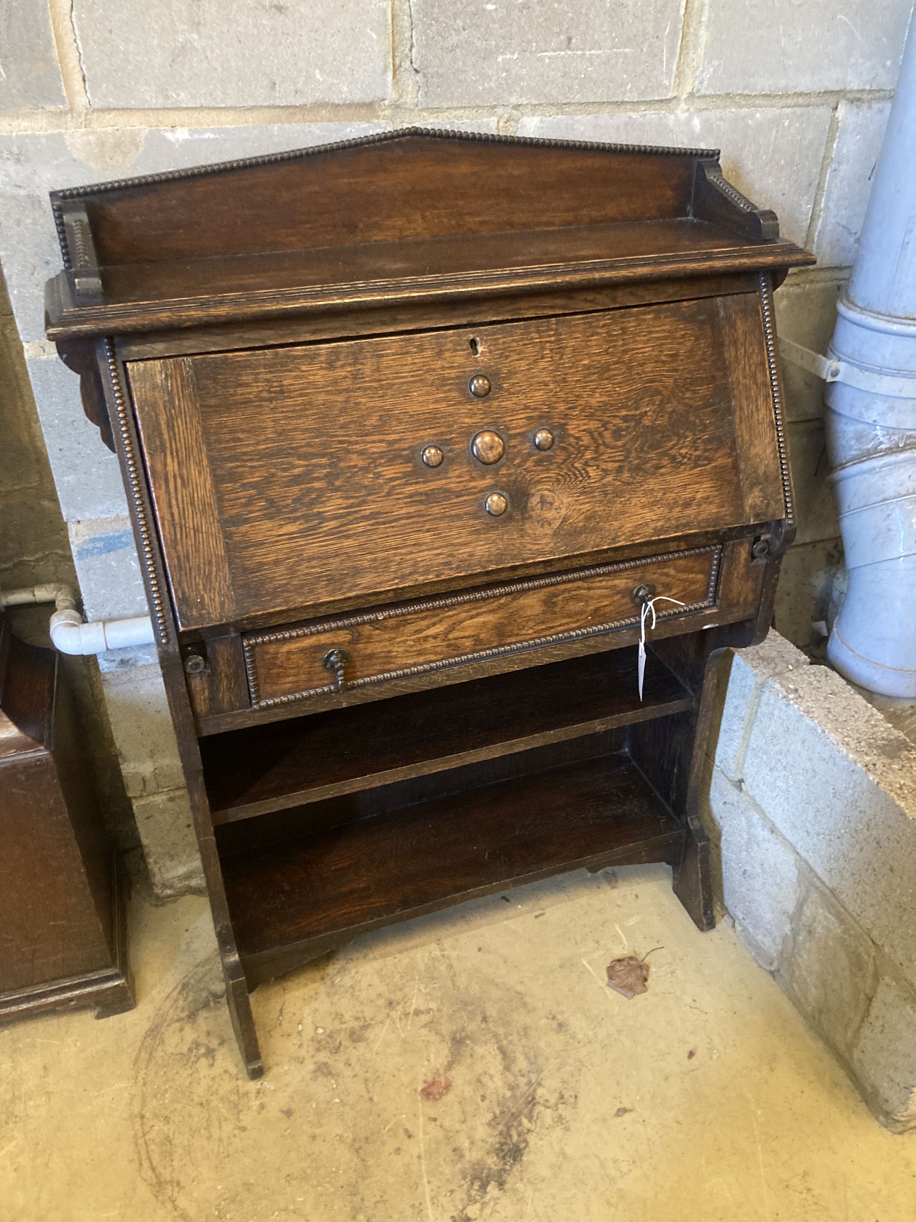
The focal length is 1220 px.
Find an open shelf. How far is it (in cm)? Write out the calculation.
Position in the image: (428, 732)
Endpoints: (208, 780), (677, 681)
Apparent size = √((677 − 208)² + (780 − 681)²) = 479 px
True size ≈ 62.6 cm
Distance from the camera = focal length × true size / apparent size = 1220 × 62.6 / 479 = 159.4 cm
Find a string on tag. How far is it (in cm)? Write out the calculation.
Position in the image: (643, 631)
Endpoints: (640, 699), (658, 594)
Apparent size = √((658 − 640)² + (699 − 594)²) = 107 px
True size ≈ 12.5 cm
Distance from the camera = focal length × true size / apparent size = 1220 × 12.5 / 107 = 142.5 cm
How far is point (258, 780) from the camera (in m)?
1.52
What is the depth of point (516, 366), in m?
1.31
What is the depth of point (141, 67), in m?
1.36
